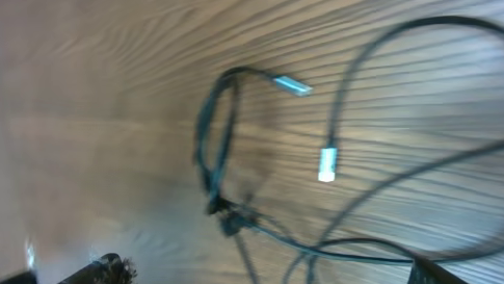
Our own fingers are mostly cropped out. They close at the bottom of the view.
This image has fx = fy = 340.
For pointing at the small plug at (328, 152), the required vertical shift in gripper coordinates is down.
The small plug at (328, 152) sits 0.20 m from the gripper's fingertips.
